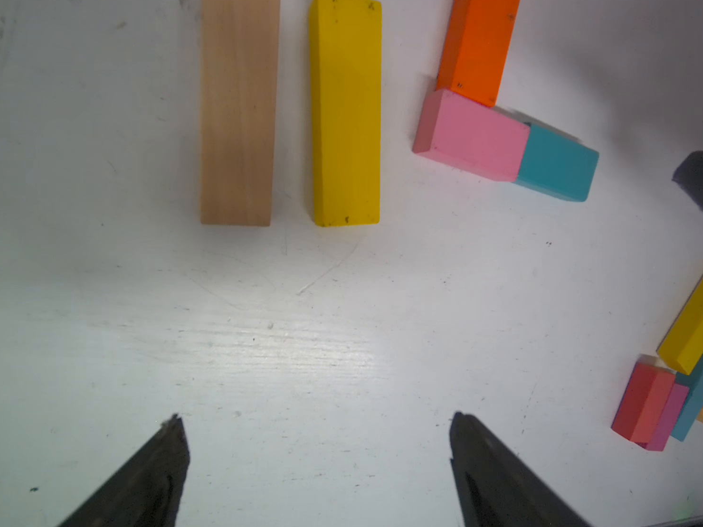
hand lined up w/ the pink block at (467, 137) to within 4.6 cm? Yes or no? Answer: No.
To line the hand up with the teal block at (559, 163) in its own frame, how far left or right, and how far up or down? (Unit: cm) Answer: Move 12.9 cm right and 4.9 cm up.
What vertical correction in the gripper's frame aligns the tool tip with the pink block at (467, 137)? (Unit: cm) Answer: Go 6.4 cm up.
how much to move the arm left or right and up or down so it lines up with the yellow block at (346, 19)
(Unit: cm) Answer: Go 0.9 cm right and 10.9 cm up.
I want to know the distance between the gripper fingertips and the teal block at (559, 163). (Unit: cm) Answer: The teal block at (559, 163) is 17.9 cm away.
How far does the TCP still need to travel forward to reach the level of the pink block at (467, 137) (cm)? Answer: Close to 10.0 cm.
